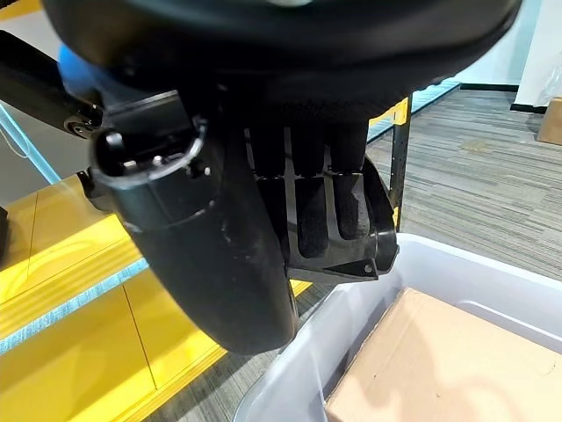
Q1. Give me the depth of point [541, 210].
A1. 113.7cm

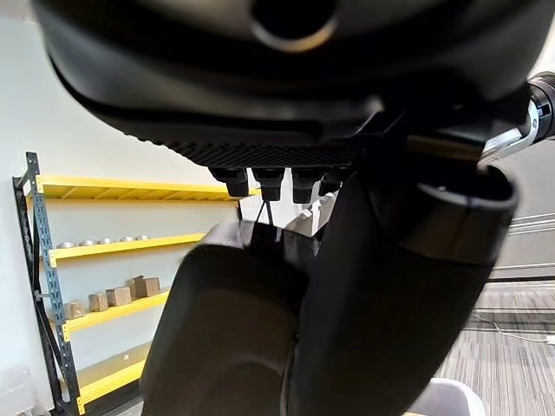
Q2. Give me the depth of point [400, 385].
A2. 7.3cm

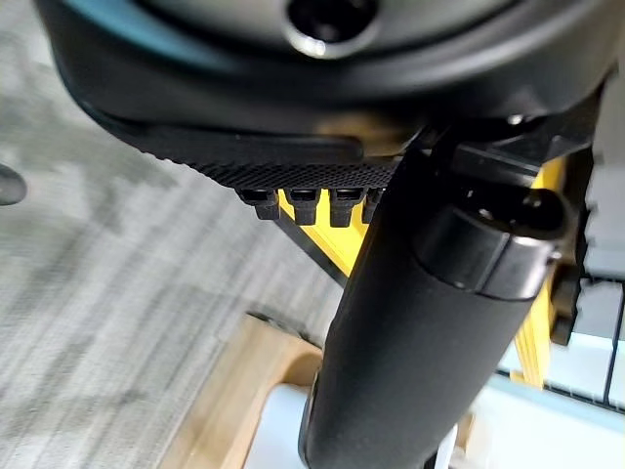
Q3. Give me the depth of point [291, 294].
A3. 97.3cm

